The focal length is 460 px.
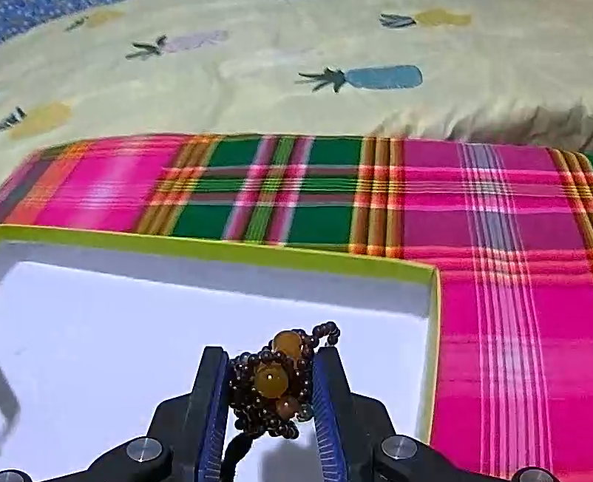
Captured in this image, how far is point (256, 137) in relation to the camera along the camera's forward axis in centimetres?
34.7

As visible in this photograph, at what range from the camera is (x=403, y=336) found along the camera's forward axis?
0.205 m

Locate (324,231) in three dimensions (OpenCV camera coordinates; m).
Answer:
(0.016, -0.005, 0.265)

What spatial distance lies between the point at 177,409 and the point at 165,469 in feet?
0.058

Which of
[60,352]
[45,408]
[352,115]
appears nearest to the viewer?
[45,408]

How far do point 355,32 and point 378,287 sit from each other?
66.0 cm

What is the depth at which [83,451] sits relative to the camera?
0.175m

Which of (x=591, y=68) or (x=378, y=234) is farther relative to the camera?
(x=591, y=68)

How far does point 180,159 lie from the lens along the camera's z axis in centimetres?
34.0

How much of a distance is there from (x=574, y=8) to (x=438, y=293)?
1.073 meters

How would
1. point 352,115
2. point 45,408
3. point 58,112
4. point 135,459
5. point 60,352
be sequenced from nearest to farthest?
point 135,459 < point 45,408 < point 60,352 < point 352,115 < point 58,112

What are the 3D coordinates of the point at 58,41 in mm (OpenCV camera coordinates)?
(-609, -526, 986)

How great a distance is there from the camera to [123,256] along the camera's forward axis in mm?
243

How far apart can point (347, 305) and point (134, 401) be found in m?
0.112

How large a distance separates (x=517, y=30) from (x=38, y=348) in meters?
0.857

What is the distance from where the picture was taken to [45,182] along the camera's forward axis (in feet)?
1.144

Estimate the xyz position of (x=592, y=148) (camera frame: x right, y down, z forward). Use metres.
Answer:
(0.400, -0.124, 0.510)

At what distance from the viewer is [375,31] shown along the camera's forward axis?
2.385ft

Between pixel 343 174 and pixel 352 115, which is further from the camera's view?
pixel 352 115

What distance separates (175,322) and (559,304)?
0.199 metres

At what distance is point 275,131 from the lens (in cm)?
49.1

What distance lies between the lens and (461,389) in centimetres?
18.2

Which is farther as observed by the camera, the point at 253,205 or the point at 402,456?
the point at 253,205
